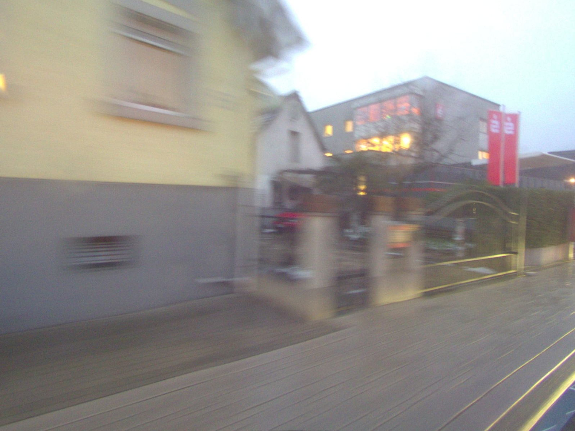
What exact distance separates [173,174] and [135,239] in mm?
964

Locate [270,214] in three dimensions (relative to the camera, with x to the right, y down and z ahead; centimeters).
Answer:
(-25, -2, 538)

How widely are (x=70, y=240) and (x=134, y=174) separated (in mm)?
1024

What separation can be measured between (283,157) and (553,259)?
1176 centimetres

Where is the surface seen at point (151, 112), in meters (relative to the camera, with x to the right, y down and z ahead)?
(-1.71, -1.25, 4.50)

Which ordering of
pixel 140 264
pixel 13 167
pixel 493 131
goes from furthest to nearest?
pixel 493 131, pixel 140 264, pixel 13 167

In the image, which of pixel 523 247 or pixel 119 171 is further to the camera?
pixel 523 247

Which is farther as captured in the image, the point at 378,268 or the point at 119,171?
the point at 378,268

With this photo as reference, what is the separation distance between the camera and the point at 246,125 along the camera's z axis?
5537mm

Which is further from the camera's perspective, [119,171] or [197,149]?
[197,149]

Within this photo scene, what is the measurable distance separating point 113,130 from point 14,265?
5.67ft

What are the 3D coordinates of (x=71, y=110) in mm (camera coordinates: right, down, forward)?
(-2390, -1123, 3984)

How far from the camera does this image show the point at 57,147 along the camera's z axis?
3936 mm

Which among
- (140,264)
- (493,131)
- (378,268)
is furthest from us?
(493,131)

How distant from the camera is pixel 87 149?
4.12 metres

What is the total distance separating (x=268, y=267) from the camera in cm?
786

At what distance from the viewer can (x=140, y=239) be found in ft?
14.7

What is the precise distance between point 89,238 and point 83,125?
1.24 m

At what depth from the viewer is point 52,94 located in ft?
12.7

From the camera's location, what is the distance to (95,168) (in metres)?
4.20

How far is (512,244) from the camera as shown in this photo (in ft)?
27.8

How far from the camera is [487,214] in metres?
8.88

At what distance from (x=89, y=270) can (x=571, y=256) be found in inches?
510
